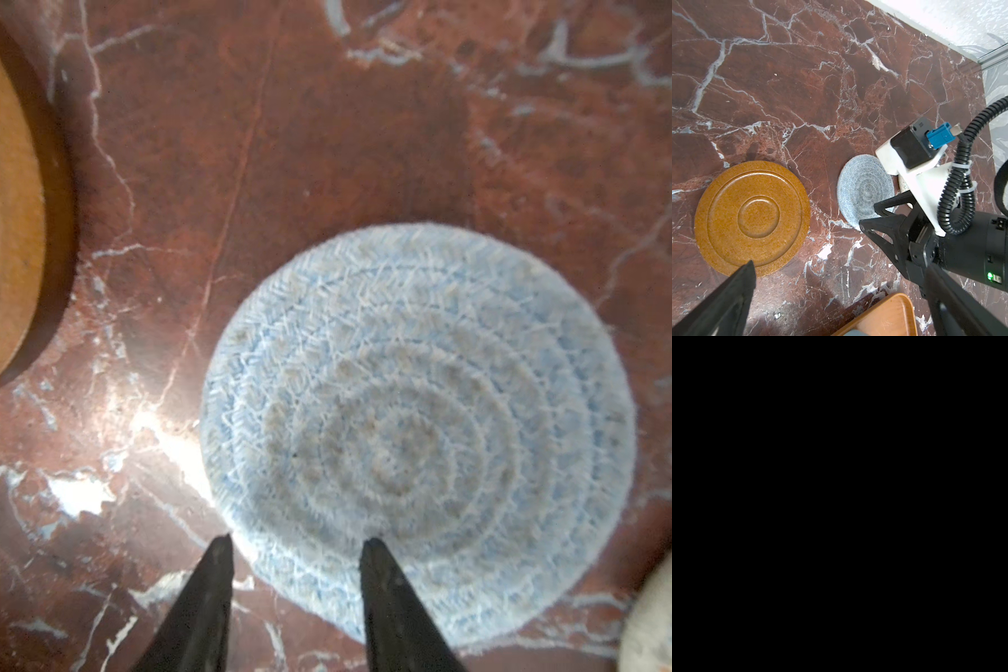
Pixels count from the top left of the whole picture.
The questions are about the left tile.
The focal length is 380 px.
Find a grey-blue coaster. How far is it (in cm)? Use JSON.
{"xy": [419, 430], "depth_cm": 9.3}
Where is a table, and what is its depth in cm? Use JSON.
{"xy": [349, 116], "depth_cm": 8.5}
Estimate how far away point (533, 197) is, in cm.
8.4
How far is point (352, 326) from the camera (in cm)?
8.9
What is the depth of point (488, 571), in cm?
9.8
